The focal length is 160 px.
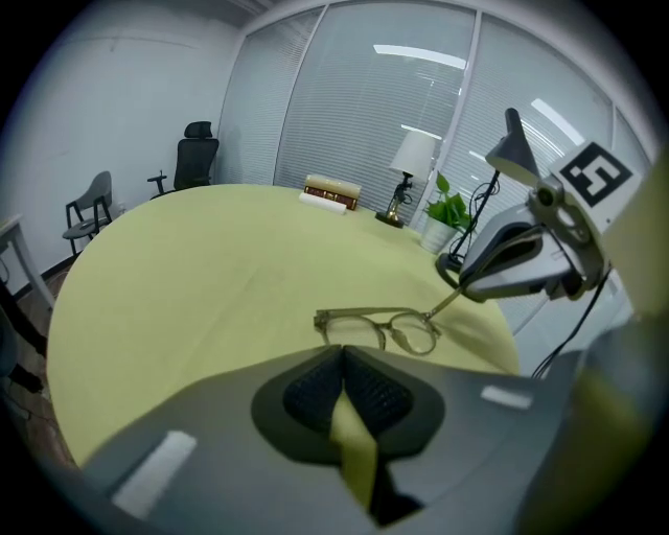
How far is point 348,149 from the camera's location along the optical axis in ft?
2.682

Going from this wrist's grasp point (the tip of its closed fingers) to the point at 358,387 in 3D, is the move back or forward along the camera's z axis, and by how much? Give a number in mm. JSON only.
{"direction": "back", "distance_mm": 30}

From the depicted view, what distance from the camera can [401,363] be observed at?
7.1 centimetres

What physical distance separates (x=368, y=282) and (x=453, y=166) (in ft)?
2.843

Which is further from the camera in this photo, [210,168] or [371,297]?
[210,168]

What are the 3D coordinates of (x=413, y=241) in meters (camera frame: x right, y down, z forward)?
(0.254, -0.079, 0.494)

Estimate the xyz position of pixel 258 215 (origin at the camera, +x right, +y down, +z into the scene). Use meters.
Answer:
(-0.178, -0.113, 0.327)

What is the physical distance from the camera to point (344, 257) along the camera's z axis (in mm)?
265

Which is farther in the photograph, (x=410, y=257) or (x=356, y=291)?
(x=410, y=257)

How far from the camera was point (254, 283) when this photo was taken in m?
0.164

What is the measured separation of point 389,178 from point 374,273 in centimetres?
77.2

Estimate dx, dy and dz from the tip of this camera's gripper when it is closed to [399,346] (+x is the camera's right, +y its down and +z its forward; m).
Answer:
(0.055, 0.029, 0.033)

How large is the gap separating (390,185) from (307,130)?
0.680 m

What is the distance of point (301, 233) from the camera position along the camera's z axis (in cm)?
30.2

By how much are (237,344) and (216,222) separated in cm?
26.4

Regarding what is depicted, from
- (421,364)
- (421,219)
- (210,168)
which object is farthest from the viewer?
(210,168)

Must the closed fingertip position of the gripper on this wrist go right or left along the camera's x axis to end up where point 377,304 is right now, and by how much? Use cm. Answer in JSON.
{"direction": "right", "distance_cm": 4.2}

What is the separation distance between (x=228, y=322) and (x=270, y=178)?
1355 millimetres

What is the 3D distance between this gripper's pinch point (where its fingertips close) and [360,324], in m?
0.049

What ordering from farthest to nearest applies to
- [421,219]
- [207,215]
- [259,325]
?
[421,219] → [207,215] → [259,325]

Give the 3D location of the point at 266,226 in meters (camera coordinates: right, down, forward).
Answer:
(-0.141, -0.078, 0.291)

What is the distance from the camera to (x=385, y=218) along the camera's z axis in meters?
0.609

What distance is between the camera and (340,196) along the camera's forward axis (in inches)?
23.72

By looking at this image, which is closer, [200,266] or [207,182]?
[200,266]

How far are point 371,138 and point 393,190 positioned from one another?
33.0 centimetres

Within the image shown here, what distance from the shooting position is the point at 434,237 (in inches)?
16.94

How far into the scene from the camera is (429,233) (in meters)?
0.441
